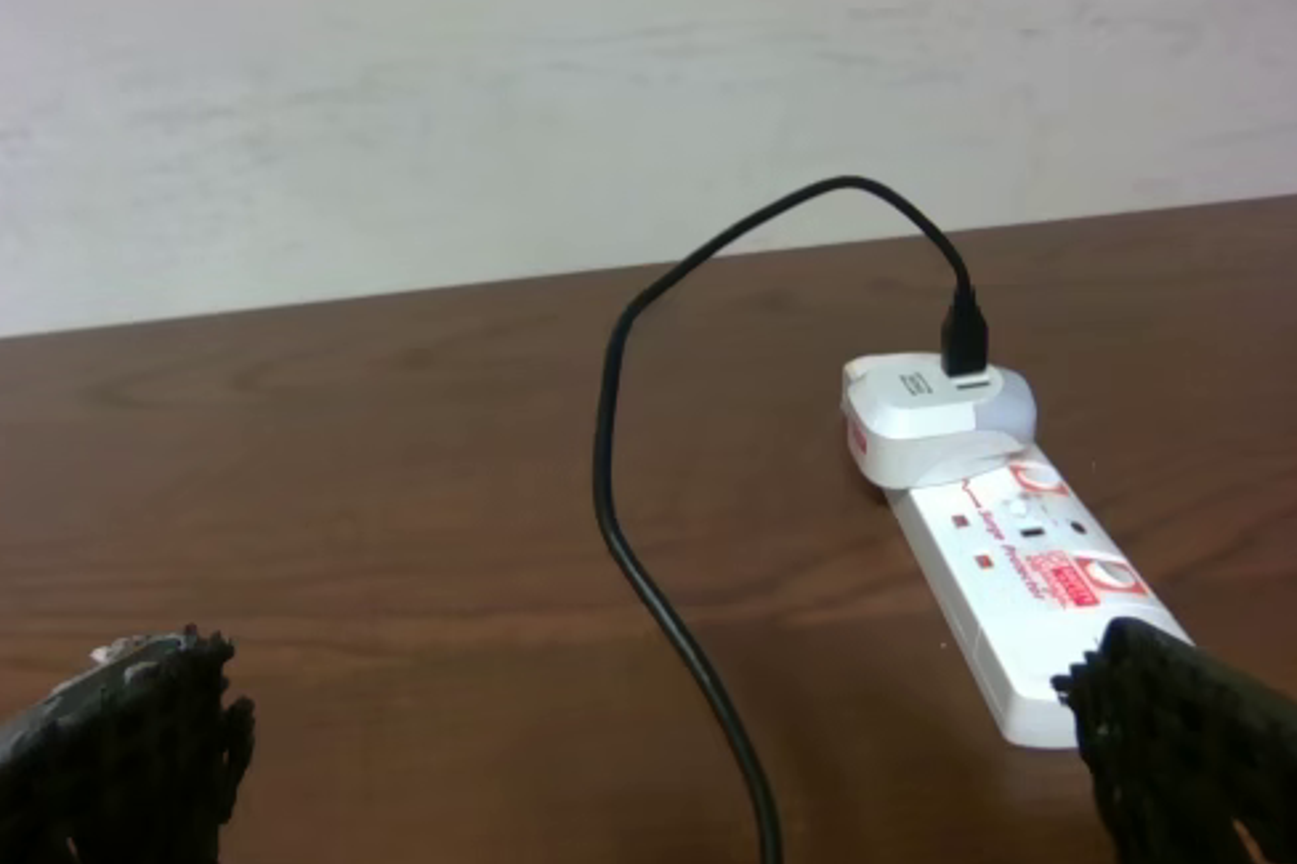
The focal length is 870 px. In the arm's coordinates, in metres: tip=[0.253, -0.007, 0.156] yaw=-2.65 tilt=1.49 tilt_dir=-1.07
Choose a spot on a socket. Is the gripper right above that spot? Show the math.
Socket: pixel (1029, 575)
Where the gripper would land: below the image
Error right in the image ≈ 0.116 m
Error up in the image ≈ 0.159 m
Image right, in the arm's axes = (cos(yaw), sin(yaw)) = (cos(-2.65), sin(-2.65)) = (-0.882, -0.472)
Image up, in the arm's axes = (-sin(yaw), cos(yaw)) = (0.472, -0.882)
Move = error right × image right + error up × image up = 0.116 × (-0.882, -0.472) + 0.159 × (0.472, -0.882) = (-0.027, -0.195) m
Goal = tip + move = (0.253, -0.007) + (-0.027, -0.195) = (0.226, -0.202) m
Length of the move = √((-0.027)² + (-0.195)²) = 0.197 m
Lined up (within 0.02 m)? 0.197 ≥ 0.02, so no
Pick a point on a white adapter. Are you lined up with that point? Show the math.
White adapter: pixel (923, 408)
Where the gripper would land: below the image
Error right in the image ≈ 0.096 m
Error up in the image ≈ 0.219 m
Image right, in the arm's axes = (cos(yaw), sin(yaw)) = (cos(-2.65), sin(-2.65)) = (-0.882, -0.472)
Image up, in the arm's axes = (-sin(yaw), cos(yaw)) = (0.472, -0.882)
Move = error right × image right + error up × image up = 0.096 × (-0.882, -0.472) + 0.219 × (0.472, -0.882) = (0.019, -0.238) m
Goal = tip + move = (0.253, -0.007) + (0.019, -0.238) = (0.272, -0.245) m
Length of the move = √(0.019² + (-0.238)²) = 0.239 m
Lined up (within 0.02 m)? 0.239 ≥ 0.02, so no
